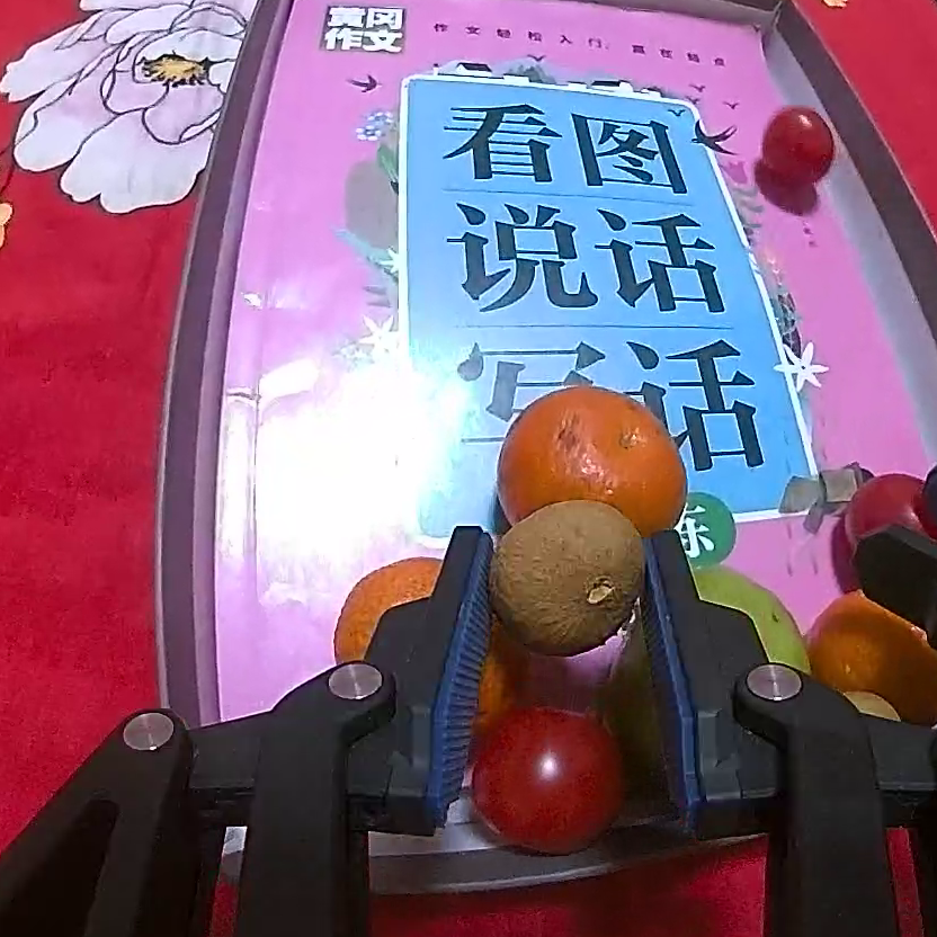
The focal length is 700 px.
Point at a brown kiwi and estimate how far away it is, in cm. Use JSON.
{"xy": [568, 574], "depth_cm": 10.6}
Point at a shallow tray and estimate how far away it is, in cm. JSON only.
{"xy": [196, 321], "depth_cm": 14.8}
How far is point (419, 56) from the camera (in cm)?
24.0
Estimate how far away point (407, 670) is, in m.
0.083
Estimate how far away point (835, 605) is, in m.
0.157
